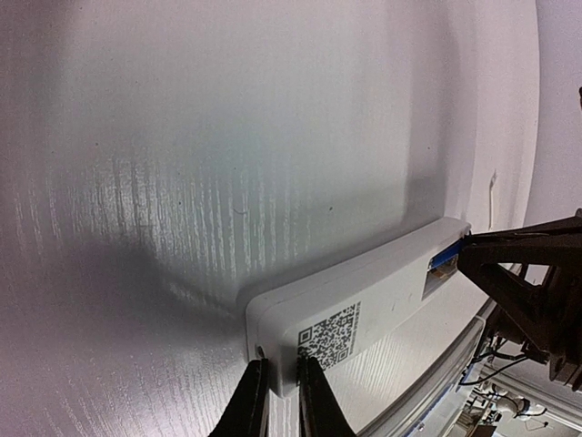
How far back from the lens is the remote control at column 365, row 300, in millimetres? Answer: The range from the camera to the remote control at column 365, row 300 is 104 millimetres.
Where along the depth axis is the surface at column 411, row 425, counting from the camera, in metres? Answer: In camera coordinates, the surface at column 411, row 425 has a depth of 0.266 metres.
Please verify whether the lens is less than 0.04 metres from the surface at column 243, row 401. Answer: no
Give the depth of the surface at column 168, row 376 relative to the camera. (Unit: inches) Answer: In camera coordinates, the surface at column 168, row 376 has a depth of 3.3 inches.
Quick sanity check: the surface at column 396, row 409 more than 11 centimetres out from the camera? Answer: yes
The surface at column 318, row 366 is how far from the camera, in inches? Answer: Relative to the camera, the surface at column 318, row 366 sits at a depth of 3.3 inches.
